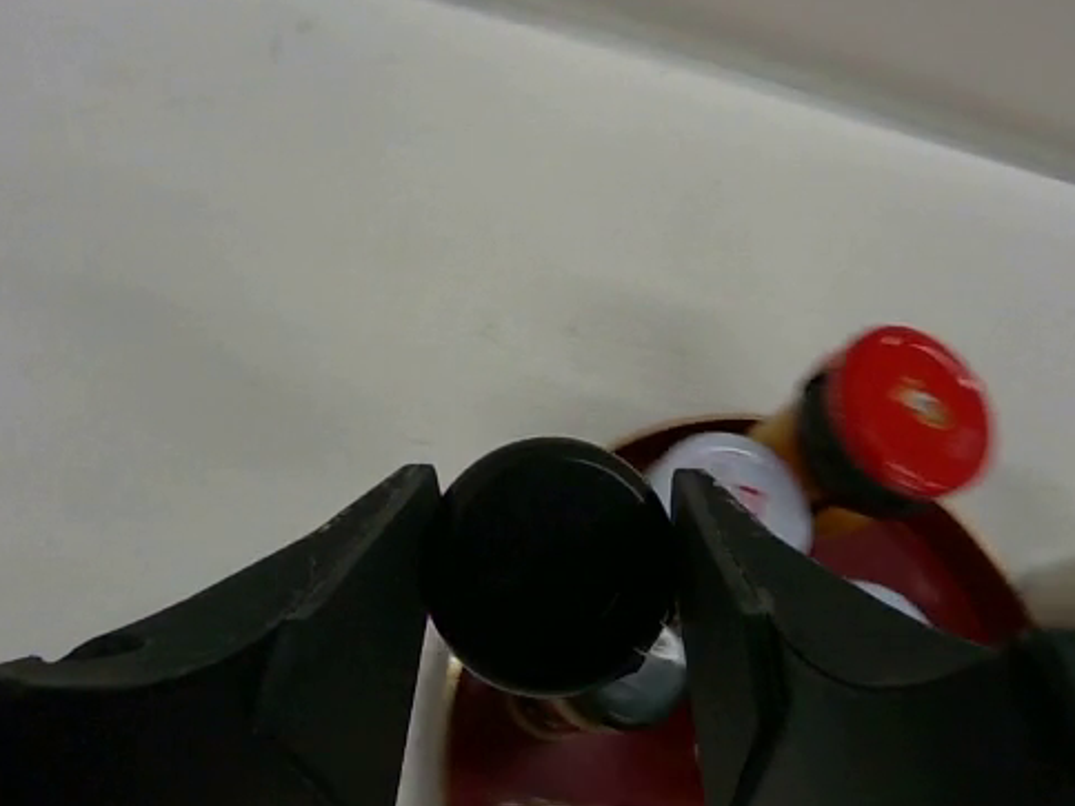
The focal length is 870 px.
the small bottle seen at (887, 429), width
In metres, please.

0.075 m wide.

